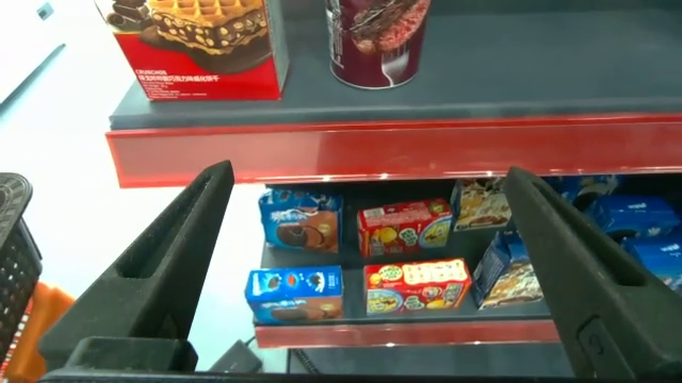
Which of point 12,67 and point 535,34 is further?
point 12,67

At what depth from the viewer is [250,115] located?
0.236 meters

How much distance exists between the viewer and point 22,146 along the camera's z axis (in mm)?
1624

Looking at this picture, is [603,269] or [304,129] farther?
[304,129]

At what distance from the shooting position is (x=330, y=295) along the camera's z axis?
0.500 metres

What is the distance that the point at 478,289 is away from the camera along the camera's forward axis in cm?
55.9

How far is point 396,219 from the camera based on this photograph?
0.583m

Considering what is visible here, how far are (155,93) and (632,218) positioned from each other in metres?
0.642

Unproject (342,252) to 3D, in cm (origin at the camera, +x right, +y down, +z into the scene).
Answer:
(0.3, 10.4, 63.7)

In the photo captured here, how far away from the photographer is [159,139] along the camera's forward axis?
0.235 m

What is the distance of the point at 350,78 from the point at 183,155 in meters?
0.129

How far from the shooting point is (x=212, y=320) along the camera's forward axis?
1114 mm

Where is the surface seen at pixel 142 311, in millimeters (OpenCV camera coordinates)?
(-41, 24, 72)

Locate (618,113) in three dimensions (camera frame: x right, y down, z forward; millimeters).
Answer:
(184, -55, 228)

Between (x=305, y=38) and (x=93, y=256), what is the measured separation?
54.40 inches

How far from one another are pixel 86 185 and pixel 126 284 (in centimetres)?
174.9

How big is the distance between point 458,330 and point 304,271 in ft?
0.895

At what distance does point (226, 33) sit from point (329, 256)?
18.69 inches

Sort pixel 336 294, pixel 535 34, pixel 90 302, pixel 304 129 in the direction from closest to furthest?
pixel 90 302, pixel 304 129, pixel 535 34, pixel 336 294

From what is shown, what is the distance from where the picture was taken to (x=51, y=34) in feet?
6.623

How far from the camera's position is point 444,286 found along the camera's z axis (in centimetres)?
51.6

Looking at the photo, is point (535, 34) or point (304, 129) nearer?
point (304, 129)

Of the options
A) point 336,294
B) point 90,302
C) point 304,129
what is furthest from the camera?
point 336,294
